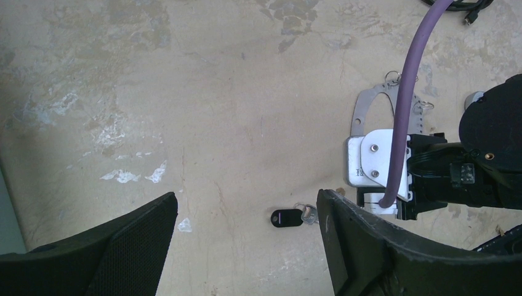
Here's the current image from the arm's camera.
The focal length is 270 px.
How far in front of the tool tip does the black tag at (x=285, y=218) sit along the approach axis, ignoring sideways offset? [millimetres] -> ~76 millimetres
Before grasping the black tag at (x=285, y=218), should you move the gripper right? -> Yep
